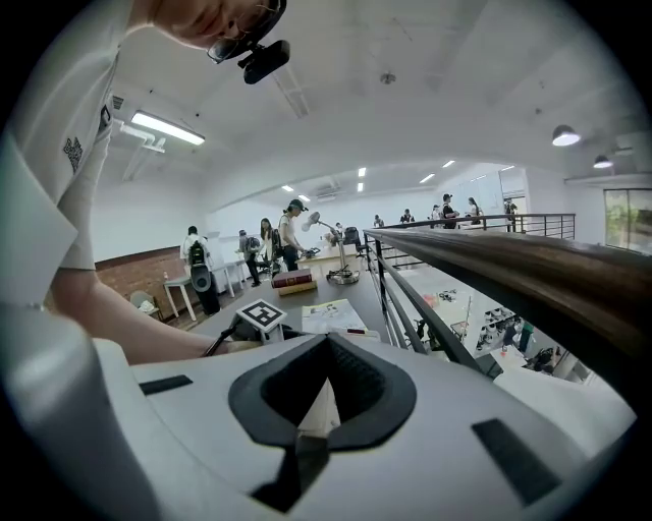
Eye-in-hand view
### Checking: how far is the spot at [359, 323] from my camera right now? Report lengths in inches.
Estimated at 17.0 inches.

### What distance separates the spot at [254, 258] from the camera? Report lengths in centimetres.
The spot at [254, 258] sits about 405.6 centimetres away.

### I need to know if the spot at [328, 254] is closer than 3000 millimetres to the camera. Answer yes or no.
Yes.

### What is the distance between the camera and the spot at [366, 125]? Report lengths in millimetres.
Around 2219 millimetres.

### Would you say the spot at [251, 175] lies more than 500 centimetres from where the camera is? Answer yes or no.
No.

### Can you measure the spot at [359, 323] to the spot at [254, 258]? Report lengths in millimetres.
I get 4237 millimetres.

